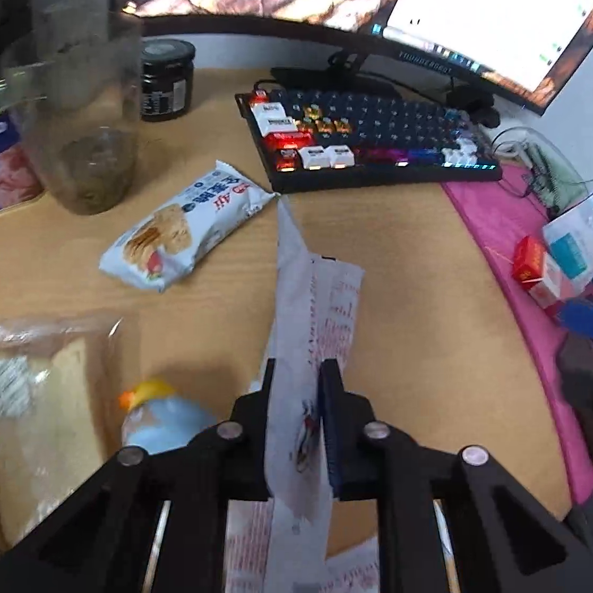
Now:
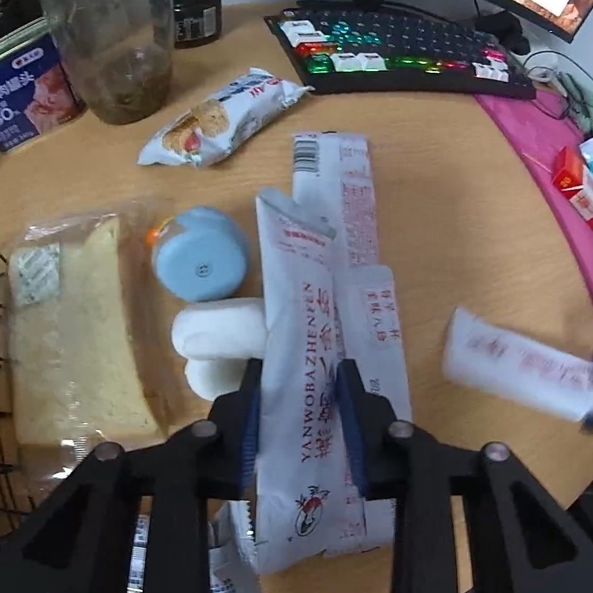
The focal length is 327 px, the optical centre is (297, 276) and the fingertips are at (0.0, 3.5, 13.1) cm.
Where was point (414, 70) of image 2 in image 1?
[384, 164]
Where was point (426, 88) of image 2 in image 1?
[394, 180]
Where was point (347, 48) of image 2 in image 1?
[317, 139]
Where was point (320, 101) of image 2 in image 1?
[286, 202]
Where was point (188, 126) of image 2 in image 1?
[151, 242]
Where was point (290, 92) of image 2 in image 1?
[255, 199]
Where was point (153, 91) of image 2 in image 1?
[116, 186]
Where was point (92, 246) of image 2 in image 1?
[59, 368]
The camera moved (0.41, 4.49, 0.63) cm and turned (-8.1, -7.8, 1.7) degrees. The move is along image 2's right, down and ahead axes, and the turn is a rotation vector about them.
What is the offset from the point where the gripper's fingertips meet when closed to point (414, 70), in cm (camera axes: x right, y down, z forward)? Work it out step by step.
Same point in image 1: (384, 164)
Lens distortion: too large to triangulate
Depth ≈ 23.5 cm
Right of the camera ≈ 10.5 cm
Down from the camera ≈ -18.3 cm
From the fingertips = (right, down, depth) - fingertips = (10.5, -18.3, 23.5) - (0.0, 3.5, 13.1) = (10.5, -21.8, 10.4) cm
Is that point where the fingertips would close? no
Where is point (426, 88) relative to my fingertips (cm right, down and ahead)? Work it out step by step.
Same point in image 1: (394, 180)
Lens distortion: too large to triangulate
Depth ≈ 24.9 cm
Right of the camera ≈ 12.0 cm
Down from the camera ≈ -17.4 cm
From the fingertips = (right, down, depth) - fingertips = (12.0, -17.4, 24.9) - (0.0, 3.5, 13.1) = (12.0, -20.9, 11.8) cm
Is that point where the fingertips would close? no
